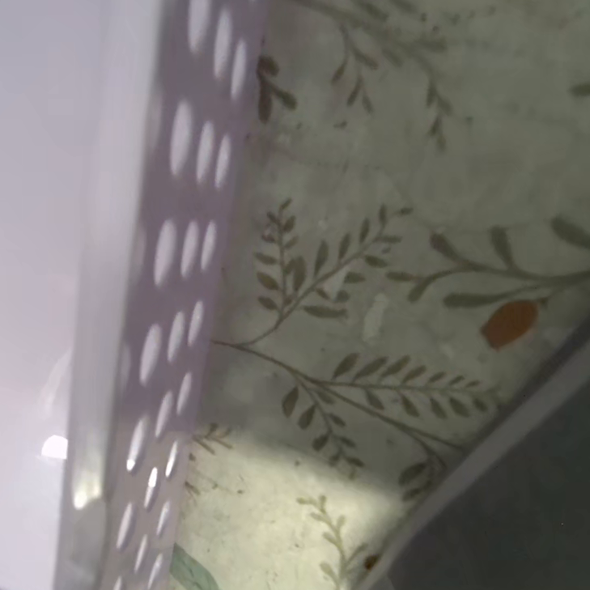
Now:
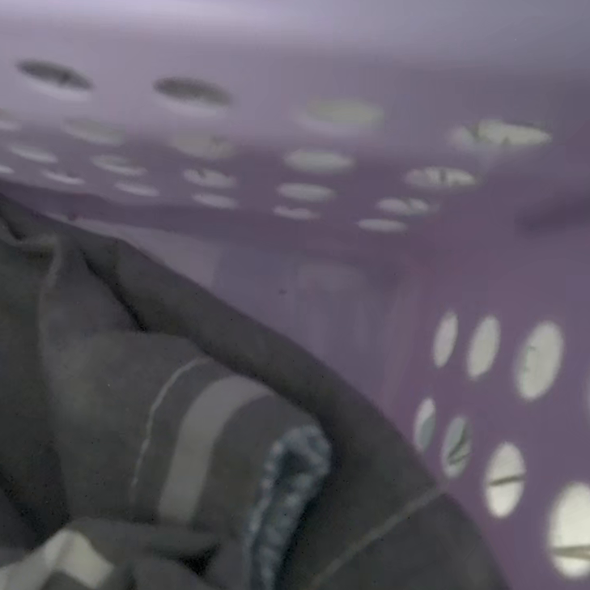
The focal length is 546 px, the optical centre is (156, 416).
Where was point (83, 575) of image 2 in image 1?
out of view
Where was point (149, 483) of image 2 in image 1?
out of view
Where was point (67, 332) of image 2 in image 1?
out of view
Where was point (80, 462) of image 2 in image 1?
out of view
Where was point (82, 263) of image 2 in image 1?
out of view
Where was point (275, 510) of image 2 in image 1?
out of view
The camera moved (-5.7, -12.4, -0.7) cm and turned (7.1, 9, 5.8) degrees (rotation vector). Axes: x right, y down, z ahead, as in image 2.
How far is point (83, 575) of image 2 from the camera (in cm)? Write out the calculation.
In image 1: out of view, so can't triangulate
Depth by eye: about 8.9 cm
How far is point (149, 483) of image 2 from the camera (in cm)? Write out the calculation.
In image 1: out of view, so can't triangulate
Depth by eye: about 9.5 cm
